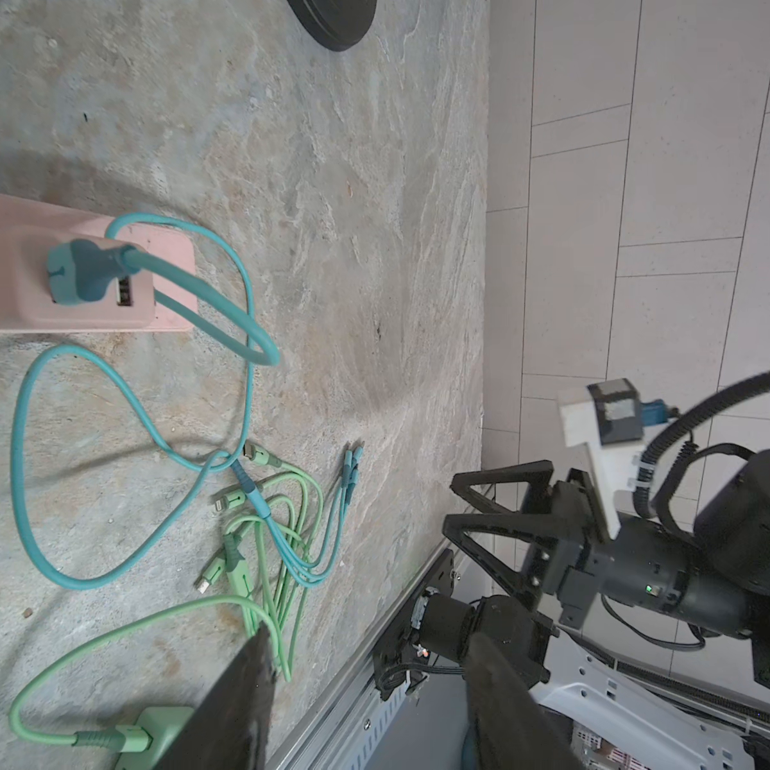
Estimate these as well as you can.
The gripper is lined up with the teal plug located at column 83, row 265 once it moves seven centimetres to the left and seven centimetres up.
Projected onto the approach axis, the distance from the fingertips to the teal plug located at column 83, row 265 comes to four centimetres.
